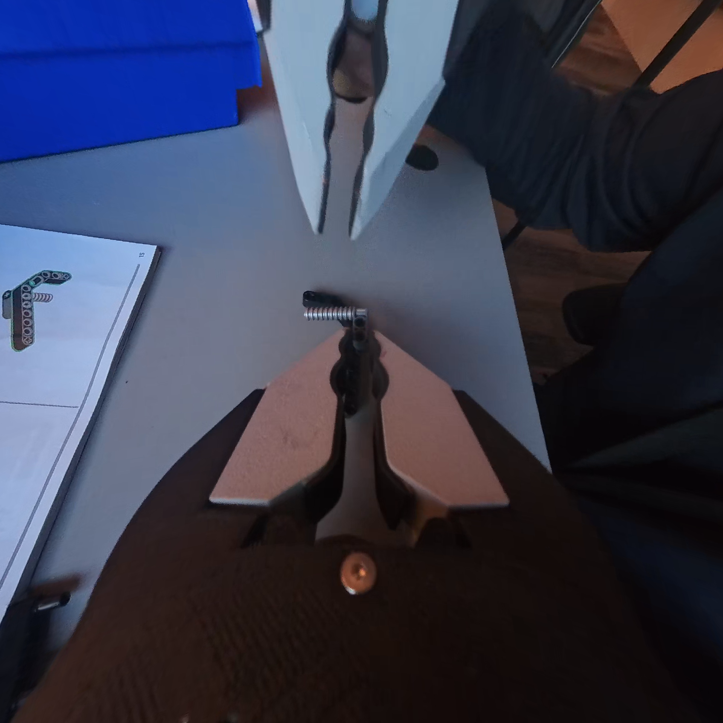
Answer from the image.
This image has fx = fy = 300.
Would you say the spot at column 502, row 293 lies more than 30 cm from where the camera is? Yes or no?
No.
How far from the spot at column 646, row 601 is the spot at column 224, row 69 in cm? Reply in plain English.
The real-world distance between the spot at column 224, row 69 and the spot at column 646, row 601 is approximately 41.1 cm.
the spot at column 266, row 15 further from lens than the spot at column 646, row 601
Yes or no?
No.
The spot at column 164, row 435 and the spot at column 93, row 199: distance in cm? Reply in plain English.
distance from the spot at column 164, row 435 to the spot at column 93, row 199 is roughly 15.8 cm
